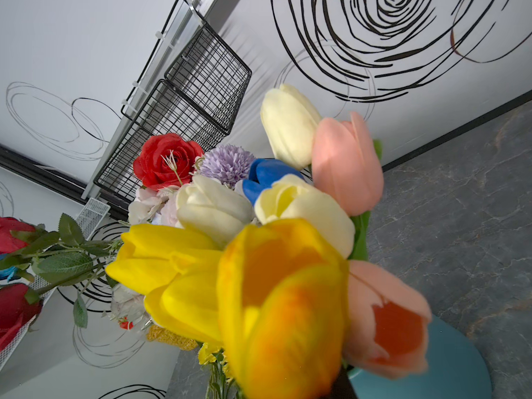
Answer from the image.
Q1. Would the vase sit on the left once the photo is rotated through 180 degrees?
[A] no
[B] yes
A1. B

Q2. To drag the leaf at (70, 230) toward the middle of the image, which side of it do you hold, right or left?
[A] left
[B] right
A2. B

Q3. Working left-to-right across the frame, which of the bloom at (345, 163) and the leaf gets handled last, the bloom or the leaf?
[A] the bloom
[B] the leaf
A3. A

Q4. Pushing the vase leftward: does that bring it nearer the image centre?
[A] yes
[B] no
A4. A

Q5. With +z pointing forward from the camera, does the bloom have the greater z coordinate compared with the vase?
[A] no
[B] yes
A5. A

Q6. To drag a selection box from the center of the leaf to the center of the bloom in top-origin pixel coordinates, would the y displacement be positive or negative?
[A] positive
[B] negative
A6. B

